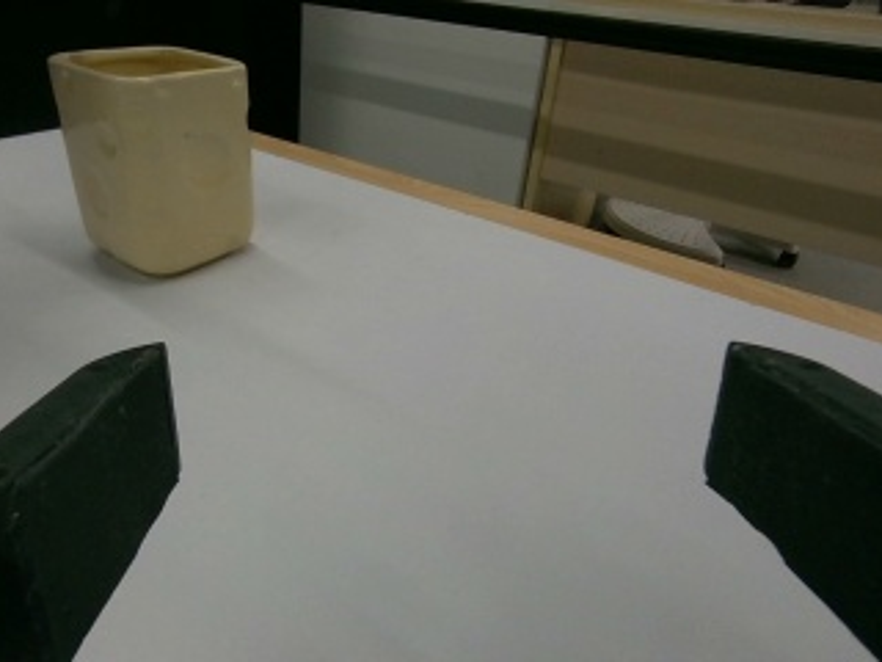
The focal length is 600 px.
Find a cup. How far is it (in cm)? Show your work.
Position in the image: (158, 155)
Opposite edges: (70, 167), (248, 153)
Size in pixels = sqrt((248 - 70)^2 + (167 - 153)^2) = 179 px
Physical size ≈ 9.7 cm
Depth = focal length * physical size / size in pixels = 600 * 9.7 / 179 = 32.5 cm
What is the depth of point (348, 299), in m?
0.336
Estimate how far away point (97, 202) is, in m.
0.331
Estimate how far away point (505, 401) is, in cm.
26.8
